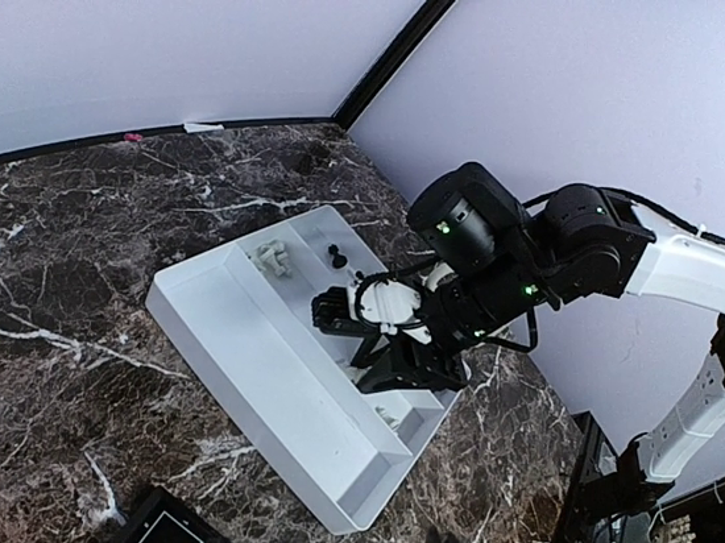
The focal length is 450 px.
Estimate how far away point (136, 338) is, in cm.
34.9
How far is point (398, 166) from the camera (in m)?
0.809
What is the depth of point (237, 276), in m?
0.432
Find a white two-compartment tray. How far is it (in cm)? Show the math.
Location: (235, 319)
Edge pixels: (229, 243), (409, 470)
Span in pixels = √((409 − 229)² + (470 − 243)²) = 290 px
Actual span ≈ 26.9 cm
Depth = focal length × actual span / span in pixels = 450 × 26.9 / 290 = 41.7 cm
